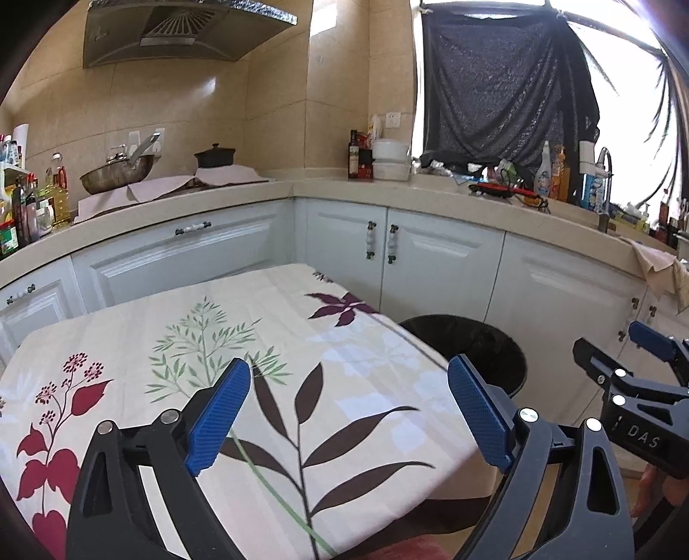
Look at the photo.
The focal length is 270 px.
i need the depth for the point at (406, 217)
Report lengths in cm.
70.4
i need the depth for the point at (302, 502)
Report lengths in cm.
15.1
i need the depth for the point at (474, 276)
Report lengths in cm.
63.8
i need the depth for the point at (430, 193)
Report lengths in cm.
61.3
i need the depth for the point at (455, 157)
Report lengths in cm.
101.8
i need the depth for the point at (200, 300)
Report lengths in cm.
43.2
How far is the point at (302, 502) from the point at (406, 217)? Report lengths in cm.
68.9
